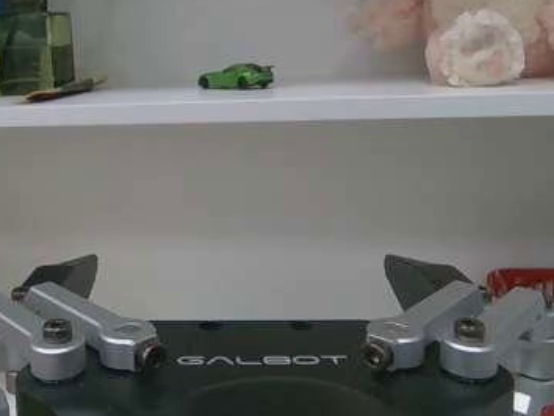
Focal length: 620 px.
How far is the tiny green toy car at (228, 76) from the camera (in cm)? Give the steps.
Physical size ≈ 7.8 cm
Endpoints: (199, 76), (274, 76)
Apparent size = 274 - 199 = 75 px
Distance from the camera = focal length · physical size / apparent size = 620 · 7.8 / 75 = 64.5 cm
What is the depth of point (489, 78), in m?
0.52
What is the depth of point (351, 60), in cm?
72.2
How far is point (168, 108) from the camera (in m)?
0.53
